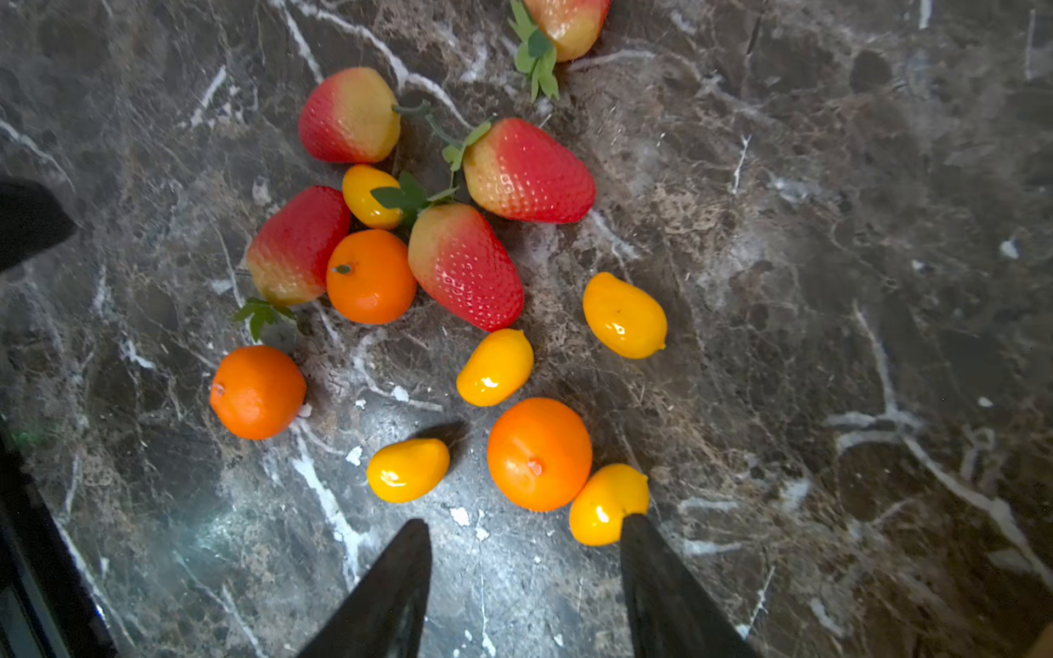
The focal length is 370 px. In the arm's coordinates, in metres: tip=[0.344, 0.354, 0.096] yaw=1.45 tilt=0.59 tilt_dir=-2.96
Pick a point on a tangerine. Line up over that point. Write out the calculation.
Tangerine: pixel (539, 454)
Spot straight below the gripper: (547, 477)
Error right in the image ≈ -0.003 m
Error up in the image ≈ 0.008 m
Image right, in the arm's axes = (cos(yaw), sin(yaw)) = (cos(1.45), sin(1.45)) = (0.121, 0.993)
Image up, in the arm's axes = (-sin(yaw), cos(yaw)) = (-0.993, 0.121)
Move = error right × image right + error up × image up = -0.003 × (0.121, 0.993) + 0.008 × (-0.993, 0.121) = (-0.008, -0.002) m
Target = tip + move = (0.344, 0.354) + (-0.008, -0.002) = (0.336, 0.352) m
Distance to move = √((-0.008)² + (-0.002)²) = 0.008 m
Already lined up (within 0.02 m)? 0.008 < 0.02, so yes
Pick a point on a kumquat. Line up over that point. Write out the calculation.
Kumquat: pixel (606, 505)
Spot straight below the gripper: (547, 477)
Error right in the image ≈ 0.022 m
Error up in the image ≈ -0.012 m
Image right, in the arm's axes = (cos(yaw), sin(yaw)) = (cos(1.45), sin(1.45)) = (0.121, 0.993)
Image up, in the arm's axes = (-sin(yaw), cos(yaw)) = (-0.993, 0.121)
Move = error right × image right + error up × image up = 0.022 × (0.121, 0.993) + (-0.012) × (-0.993, 0.121) = (0.015, 0.020) m
Target = tip + move = (0.344, 0.354) + (0.015, 0.020) = (0.359, 0.374) m
Distance to move = √(0.015² + 0.020²) = 0.025 m
Already lined up (within 0.02 m)? 0.025 ≥ 0.02, so no
